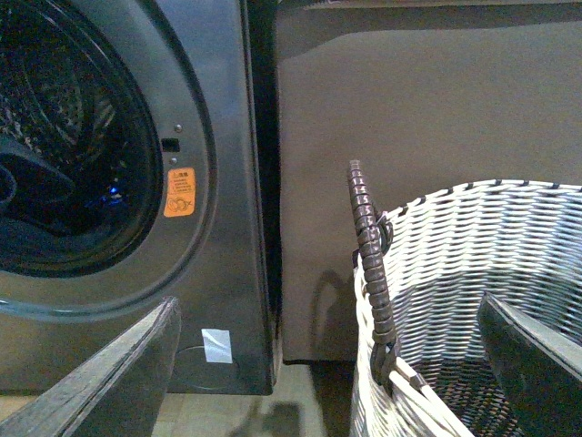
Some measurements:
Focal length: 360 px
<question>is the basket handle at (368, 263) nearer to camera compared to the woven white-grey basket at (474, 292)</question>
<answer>Yes.</answer>
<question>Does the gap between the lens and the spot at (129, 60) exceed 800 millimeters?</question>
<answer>No.</answer>
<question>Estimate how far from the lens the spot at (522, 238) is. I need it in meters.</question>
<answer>That's 0.436 meters.</answer>
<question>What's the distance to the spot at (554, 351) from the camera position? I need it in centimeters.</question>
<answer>Maybe 7.4 centimeters.</answer>
